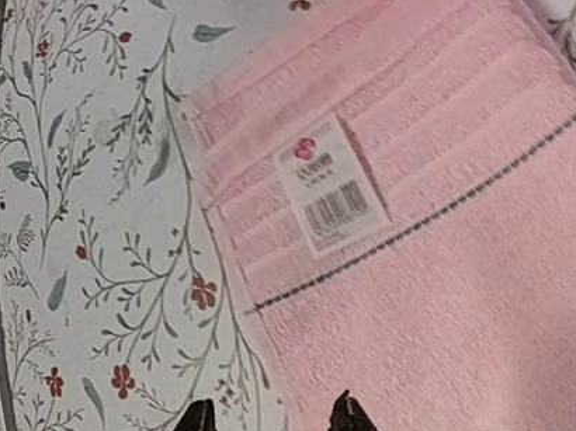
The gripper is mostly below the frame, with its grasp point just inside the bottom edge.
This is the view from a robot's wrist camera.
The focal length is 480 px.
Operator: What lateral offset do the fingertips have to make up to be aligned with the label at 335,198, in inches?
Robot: Roughly 1 inch to the right.
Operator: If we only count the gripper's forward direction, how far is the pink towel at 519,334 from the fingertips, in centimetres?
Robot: It's 4 centimetres.
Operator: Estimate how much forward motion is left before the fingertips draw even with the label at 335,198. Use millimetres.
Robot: I'd say 90 millimetres.
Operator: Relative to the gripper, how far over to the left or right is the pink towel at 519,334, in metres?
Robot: For the pink towel at 519,334: 0.08 metres to the right.
